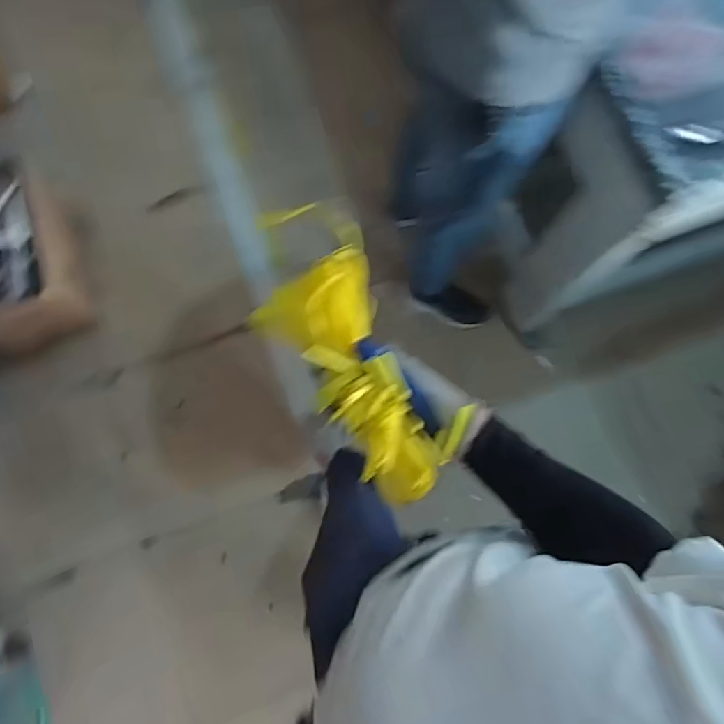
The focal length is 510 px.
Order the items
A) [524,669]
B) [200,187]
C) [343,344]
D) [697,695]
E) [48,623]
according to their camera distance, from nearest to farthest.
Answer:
[697,695] < [524,669] < [343,344] < [48,623] < [200,187]

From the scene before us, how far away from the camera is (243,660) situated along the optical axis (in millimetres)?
1213

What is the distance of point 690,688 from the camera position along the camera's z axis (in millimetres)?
236

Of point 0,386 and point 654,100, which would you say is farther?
point 0,386

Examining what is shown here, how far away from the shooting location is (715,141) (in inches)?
31.04

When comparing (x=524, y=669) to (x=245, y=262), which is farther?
(x=245, y=262)

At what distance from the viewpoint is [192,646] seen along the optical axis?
120.1cm

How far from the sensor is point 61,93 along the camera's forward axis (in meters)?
1.158

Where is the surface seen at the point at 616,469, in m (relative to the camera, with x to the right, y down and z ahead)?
(0.596, 0.252, 1.182)

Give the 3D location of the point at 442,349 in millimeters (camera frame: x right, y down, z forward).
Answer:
(224, -34, 1403)

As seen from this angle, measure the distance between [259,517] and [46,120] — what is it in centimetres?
108.0

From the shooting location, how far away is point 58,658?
1.143 metres

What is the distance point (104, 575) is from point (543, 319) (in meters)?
1.267

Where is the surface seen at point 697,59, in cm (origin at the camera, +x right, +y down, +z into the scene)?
(50.7, -45.8, 76.5)

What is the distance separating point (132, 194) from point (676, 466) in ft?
5.068

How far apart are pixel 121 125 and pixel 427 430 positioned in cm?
118.8

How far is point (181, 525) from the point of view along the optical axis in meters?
1.314

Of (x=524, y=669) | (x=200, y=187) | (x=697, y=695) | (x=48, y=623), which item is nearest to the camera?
(x=697, y=695)

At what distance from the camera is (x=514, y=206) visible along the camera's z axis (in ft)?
3.978

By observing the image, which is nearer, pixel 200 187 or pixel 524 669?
pixel 524 669

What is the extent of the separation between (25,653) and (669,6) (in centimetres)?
180.5

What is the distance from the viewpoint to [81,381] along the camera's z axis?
4.263 ft

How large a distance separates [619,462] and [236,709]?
3.485 feet
